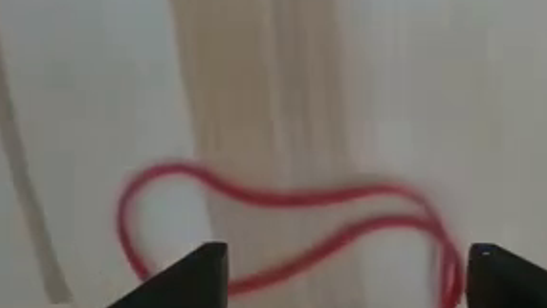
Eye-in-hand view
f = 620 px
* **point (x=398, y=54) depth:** 5.7 in
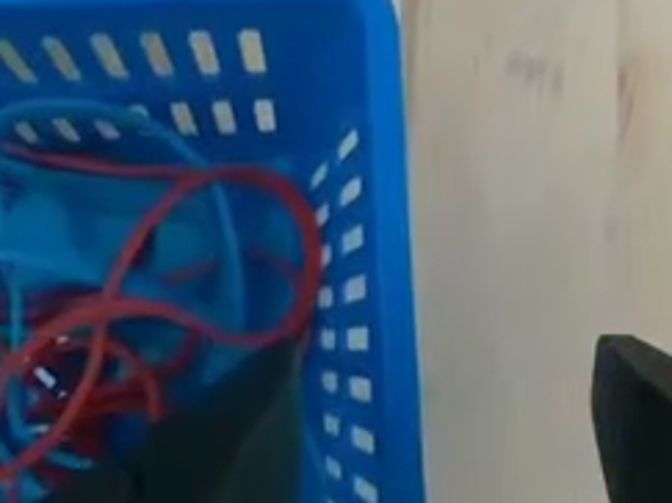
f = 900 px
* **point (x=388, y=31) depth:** 4.6 in
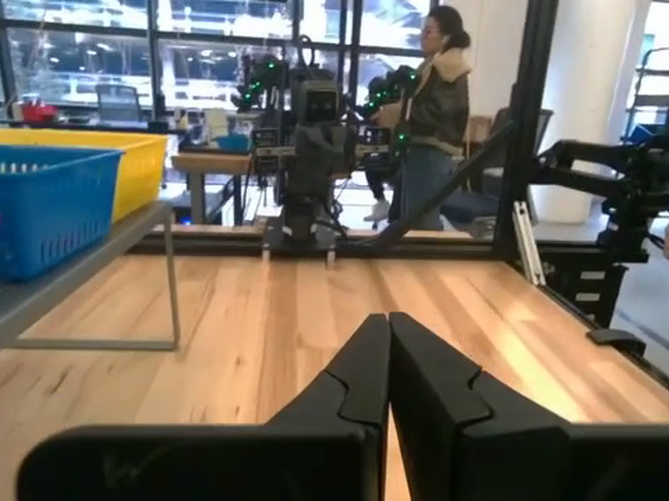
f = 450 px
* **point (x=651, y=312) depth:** 104.7 in
